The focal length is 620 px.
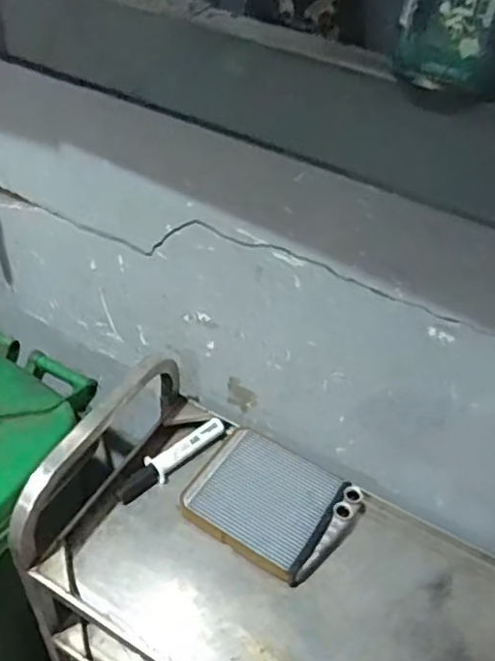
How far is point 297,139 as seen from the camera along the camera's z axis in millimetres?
739

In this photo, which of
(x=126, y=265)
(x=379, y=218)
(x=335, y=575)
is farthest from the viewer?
(x=126, y=265)

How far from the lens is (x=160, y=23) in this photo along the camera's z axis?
26.30 inches

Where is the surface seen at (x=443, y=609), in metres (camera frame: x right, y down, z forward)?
(0.281, 0.408, 0.905)

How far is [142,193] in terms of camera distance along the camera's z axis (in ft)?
3.070

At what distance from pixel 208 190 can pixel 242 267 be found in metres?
0.122

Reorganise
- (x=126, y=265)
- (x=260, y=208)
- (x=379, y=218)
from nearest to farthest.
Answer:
(x=379, y=218), (x=260, y=208), (x=126, y=265)

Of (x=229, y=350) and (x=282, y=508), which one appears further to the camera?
(x=229, y=350)

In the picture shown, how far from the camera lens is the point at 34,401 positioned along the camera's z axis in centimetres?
101.2

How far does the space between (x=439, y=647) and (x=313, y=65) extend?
76.9 cm

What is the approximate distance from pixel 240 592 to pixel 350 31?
0.718 metres

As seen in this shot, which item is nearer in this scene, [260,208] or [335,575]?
[260,208]

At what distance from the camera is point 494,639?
869 mm

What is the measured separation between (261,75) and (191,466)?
61.4 centimetres

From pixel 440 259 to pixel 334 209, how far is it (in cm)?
13.6

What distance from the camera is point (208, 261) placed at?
938mm

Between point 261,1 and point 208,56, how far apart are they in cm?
7.3

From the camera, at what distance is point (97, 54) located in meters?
0.723

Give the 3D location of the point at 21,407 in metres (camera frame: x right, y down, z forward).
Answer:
(-0.378, 0.129, 0.991)

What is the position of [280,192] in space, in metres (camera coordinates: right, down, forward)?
(0.037, -0.169, 0.804)

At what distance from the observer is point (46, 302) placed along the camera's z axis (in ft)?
3.993

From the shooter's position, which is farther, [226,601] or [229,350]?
[229,350]

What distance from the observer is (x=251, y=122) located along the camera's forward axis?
2.431 feet
